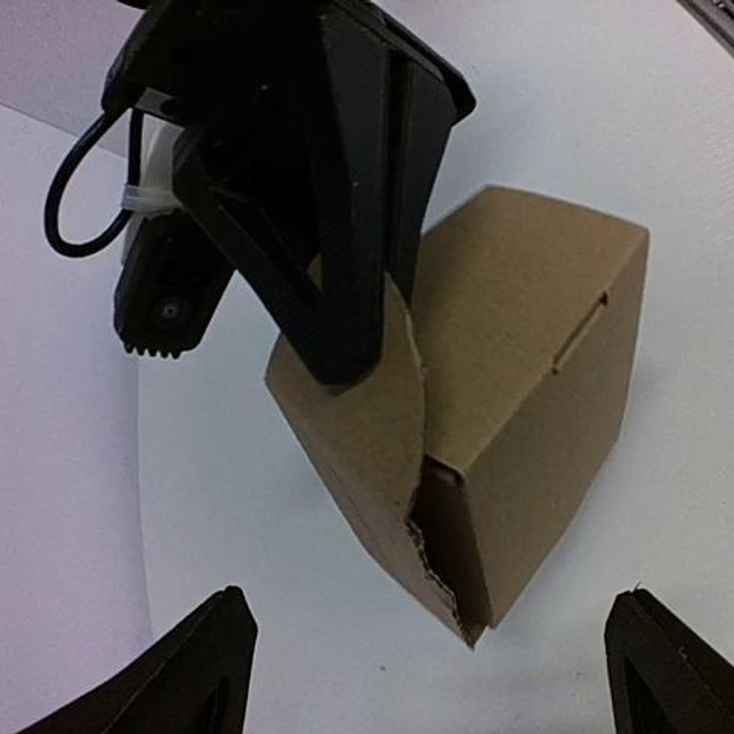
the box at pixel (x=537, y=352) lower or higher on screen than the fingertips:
higher
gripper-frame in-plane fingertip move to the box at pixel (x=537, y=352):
right by 24 mm / up by 40 mm
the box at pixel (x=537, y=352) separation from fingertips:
63 mm
